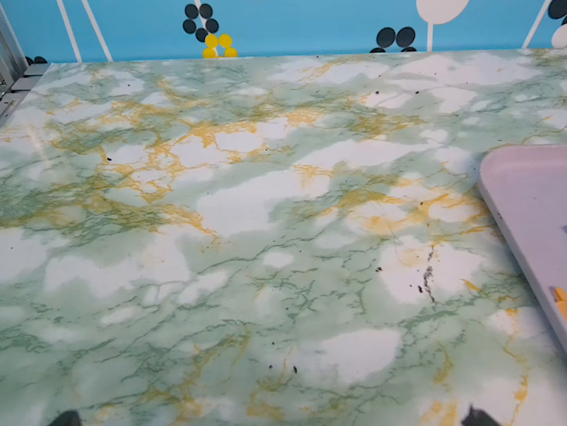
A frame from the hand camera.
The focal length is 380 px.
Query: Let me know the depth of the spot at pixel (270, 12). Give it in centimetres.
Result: 40.6 cm from the camera.
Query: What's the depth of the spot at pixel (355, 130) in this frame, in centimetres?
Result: Looks like 31.2 cm.
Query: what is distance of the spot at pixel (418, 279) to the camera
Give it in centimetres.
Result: I'd say 22.1 cm.
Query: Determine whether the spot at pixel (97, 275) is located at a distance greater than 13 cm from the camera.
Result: yes
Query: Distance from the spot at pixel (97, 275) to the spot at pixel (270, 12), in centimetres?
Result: Around 31.2 cm, point to point.
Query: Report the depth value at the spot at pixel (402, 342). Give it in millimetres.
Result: The camera is 197 mm from the spot at pixel (402, 342).
